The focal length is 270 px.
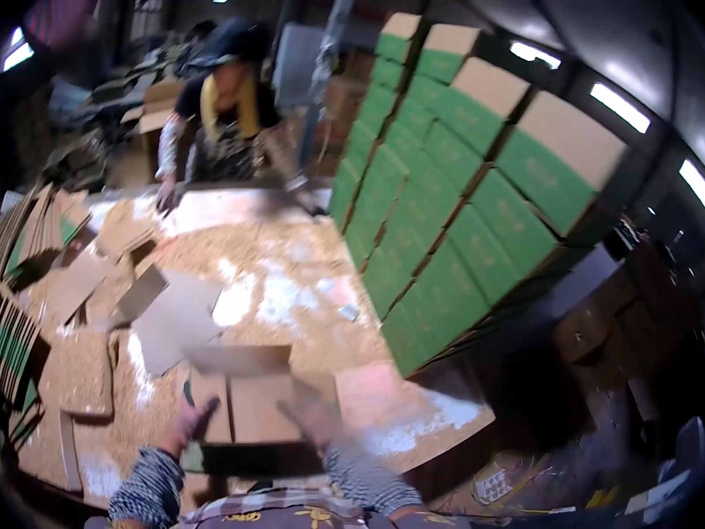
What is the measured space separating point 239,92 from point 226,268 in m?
0.64

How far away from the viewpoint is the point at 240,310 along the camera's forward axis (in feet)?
2.46

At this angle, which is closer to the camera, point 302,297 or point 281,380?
point 281,380

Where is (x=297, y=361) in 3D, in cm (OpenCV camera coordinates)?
(-15.1, 26.7, 70.2)

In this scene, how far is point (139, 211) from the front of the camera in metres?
0.82

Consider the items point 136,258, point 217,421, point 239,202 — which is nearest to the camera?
point 217,421

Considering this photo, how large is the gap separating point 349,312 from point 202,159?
3.017ft

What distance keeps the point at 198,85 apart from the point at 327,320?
3.160 feet

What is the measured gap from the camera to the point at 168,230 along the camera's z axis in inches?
32.92

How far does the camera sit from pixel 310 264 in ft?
3.12

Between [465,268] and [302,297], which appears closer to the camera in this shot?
[465,268]

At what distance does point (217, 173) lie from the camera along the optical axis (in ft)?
3.51

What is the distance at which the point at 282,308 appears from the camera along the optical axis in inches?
31.82

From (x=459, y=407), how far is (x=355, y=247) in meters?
0.66

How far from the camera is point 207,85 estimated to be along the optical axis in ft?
2.31

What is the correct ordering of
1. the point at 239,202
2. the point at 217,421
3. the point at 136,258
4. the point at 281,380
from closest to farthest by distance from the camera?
the point at 217,421 → the point at 281,380 → the point at 136,258 → the point at 239,202

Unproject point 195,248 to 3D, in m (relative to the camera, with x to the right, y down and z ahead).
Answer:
(-0.546, -0.056, 0.826)

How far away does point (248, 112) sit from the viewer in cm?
84.6

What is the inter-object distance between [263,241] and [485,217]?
2.469 ft

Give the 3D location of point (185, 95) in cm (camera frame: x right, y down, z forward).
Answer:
(-64.7, -65.0, 74.2)

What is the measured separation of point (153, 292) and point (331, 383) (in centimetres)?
58.5

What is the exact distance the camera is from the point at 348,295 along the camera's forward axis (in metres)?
0.90

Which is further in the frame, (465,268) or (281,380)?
(281,380)
